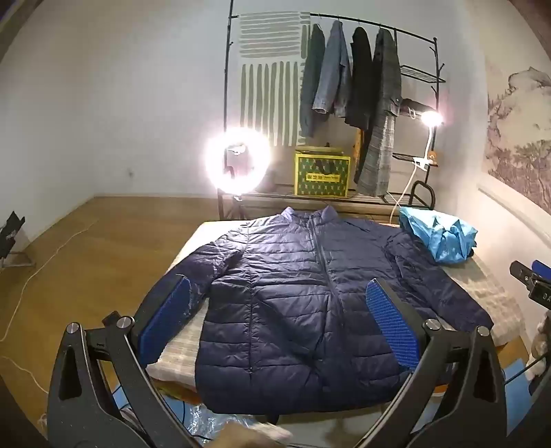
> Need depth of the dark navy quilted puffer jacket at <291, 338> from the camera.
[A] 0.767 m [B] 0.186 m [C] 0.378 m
C
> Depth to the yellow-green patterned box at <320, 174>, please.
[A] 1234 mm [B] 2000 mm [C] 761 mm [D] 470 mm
A
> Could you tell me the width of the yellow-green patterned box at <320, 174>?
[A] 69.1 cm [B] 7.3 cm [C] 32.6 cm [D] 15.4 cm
C
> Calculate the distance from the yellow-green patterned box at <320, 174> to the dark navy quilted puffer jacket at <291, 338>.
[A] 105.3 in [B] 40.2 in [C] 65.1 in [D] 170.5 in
B
